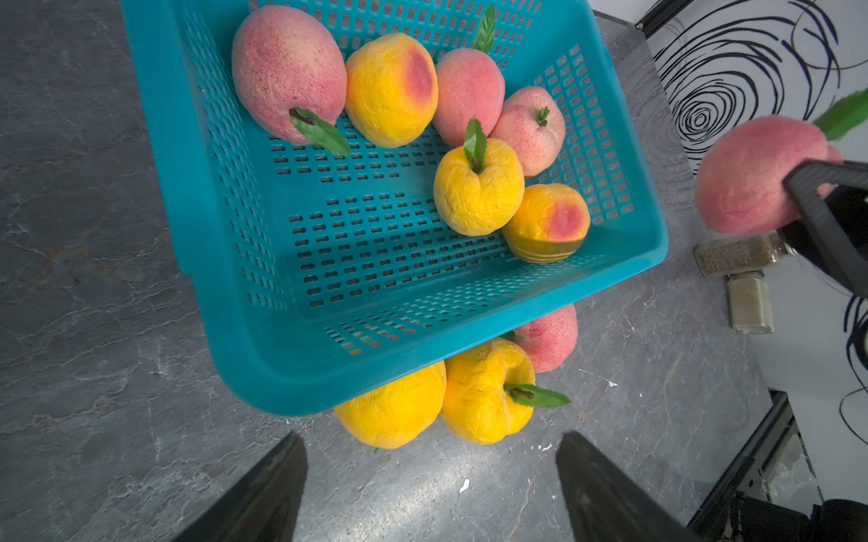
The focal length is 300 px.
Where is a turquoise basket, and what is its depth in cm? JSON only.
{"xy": [345, 290], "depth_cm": 23.8}
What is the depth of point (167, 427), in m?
0.179
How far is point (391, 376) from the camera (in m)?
0.138
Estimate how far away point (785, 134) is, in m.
0.194
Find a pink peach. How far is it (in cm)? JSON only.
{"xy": [287, 61], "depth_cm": 17.9}
